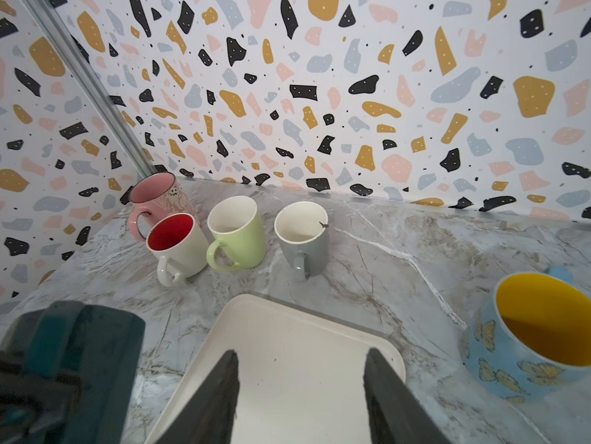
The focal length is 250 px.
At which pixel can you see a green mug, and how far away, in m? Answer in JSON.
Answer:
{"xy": [236, 235], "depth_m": 0.383}

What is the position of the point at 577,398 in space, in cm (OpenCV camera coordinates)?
(30.4, 17.6, 26.0)

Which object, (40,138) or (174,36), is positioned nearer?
(174,36)

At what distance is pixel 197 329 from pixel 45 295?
1.167ft

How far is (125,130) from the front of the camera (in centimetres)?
67.8

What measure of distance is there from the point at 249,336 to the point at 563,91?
1.763ft

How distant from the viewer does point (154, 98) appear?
58.6 centimetres

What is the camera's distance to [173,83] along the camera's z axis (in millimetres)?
539

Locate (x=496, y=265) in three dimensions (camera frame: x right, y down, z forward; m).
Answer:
(0.310, 0.063, 0.375)

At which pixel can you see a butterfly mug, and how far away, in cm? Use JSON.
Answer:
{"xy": [536, 338], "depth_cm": 27.1}

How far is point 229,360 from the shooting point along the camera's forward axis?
0.088 m

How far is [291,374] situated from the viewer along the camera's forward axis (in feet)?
1.066

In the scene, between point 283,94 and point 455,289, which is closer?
point 455,289

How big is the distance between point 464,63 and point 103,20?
25.86 inches

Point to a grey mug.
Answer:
(301, 235)

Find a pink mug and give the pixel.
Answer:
(154, 192)

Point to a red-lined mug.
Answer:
(172, 239)

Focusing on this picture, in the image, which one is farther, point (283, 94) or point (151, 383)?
point (283, 94)

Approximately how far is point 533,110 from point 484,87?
7.7 cm

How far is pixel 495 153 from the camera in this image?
403mm

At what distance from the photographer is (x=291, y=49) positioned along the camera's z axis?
0.414 meters

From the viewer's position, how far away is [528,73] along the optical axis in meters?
0.326
